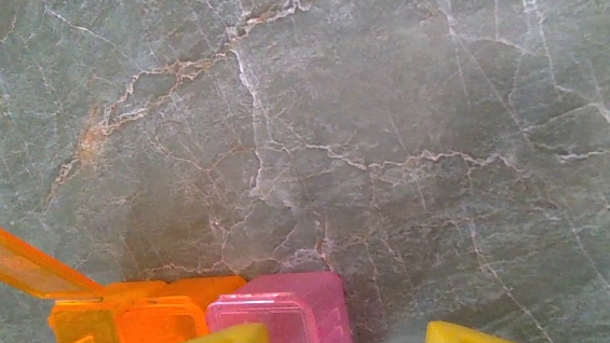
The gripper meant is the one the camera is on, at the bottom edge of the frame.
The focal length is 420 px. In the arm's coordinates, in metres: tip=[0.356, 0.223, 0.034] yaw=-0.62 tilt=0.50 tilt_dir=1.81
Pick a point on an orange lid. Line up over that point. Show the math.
Orange lid: pixel (29, 270)
Going straight down, the gripper lands at: (372, 311)
Error right in the picture: about -0.074 m
Error up in the picture: about 0.012 m
Picture right, in the arm's axes = (cos(yaw), sin(yaw)) = (cos(-0.62), sin(-0.62)) = (0.814, -0.581)
Picture up, in the arm's axes = (-sin(yaw), cos(yaw)) = (0.581, 0.814)
Move = error right * picture right + error up * picture up = -0.074 * (0.814, -0.581) + 0.012 * (0.581, 0.814) = (-0.053, 0.053) m
Target = tip + move = (0.356, 0.223) + (-0.053, 0.053) = (0.303, 0.276) m
Length of the move = sqrt((-0.053)^2 + 0.053^2) = 0.075 m
Already lined up (within 0.02 m)? 0.075 >= 0.02, so no
